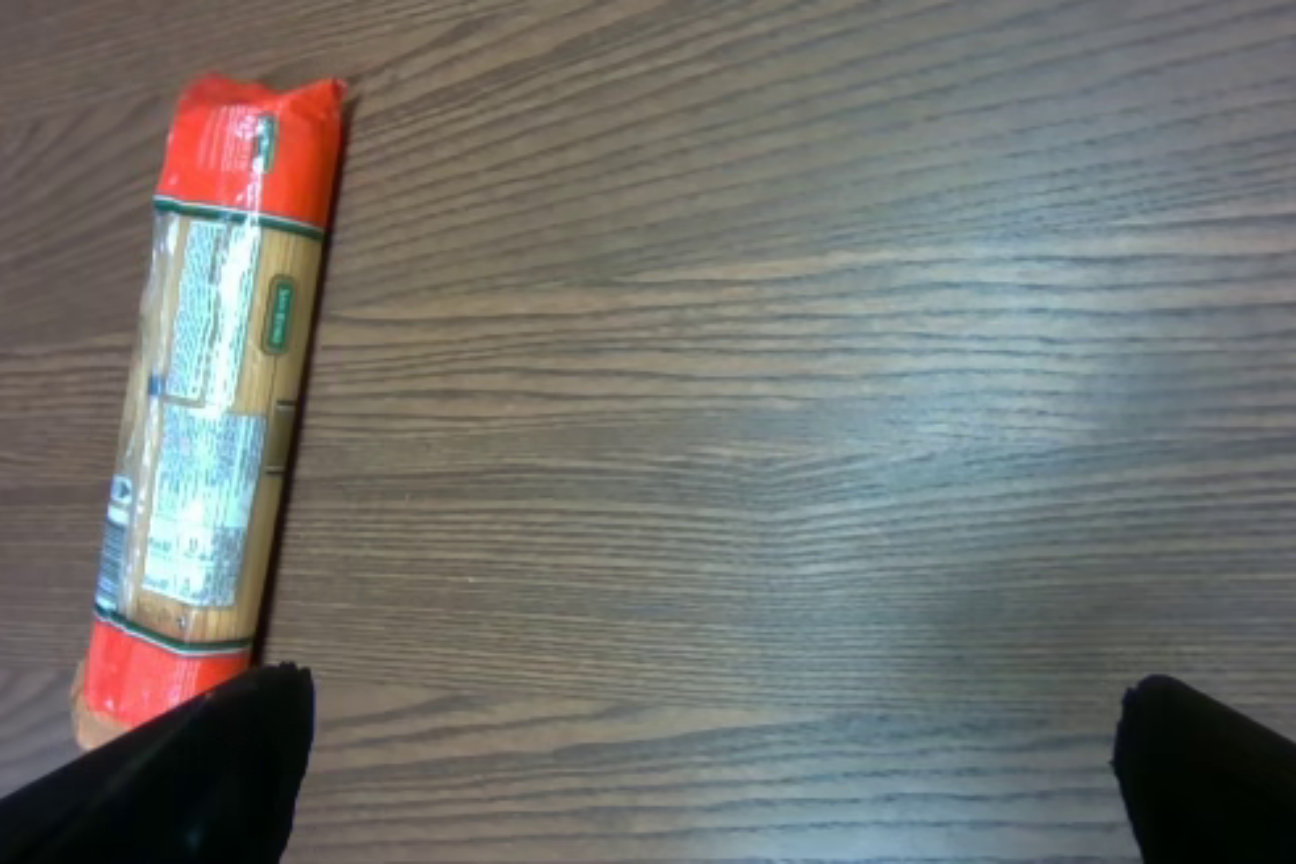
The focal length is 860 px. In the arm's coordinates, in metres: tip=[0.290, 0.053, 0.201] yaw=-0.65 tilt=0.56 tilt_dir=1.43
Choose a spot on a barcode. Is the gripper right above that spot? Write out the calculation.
Barcode: at (109, 580)
Spot straight below the gripper: (895, 534)
Gap right in the image ≈ -0.335 m
Gap up in the image ≈ -0.031 m
Image right, in the arm's axes = (cos(yaw), sin(yaw)) = (cos(-0.65), sin(-0.65)) = (0.796, -0.605)
Image up, in the arm's axes = (-sin(yaw), cos(yaw)) = (0.605, 0.796)
Move = gap right × image right + gap up × image up = -0.335 × (0.796, -0.605) + (-0.031) × (0.605, 0.796) = (-0.285, 0.178) m
Goal = tip + move = (0.290, 0.053) + (-0.285, 0.178) = (0.005, 0.231) m
Length of the move = √((-0.285)² + 0.178²) = 0.336 m
Lined up (within 0.02 m)? 0.336 ≥ 0.02, so no
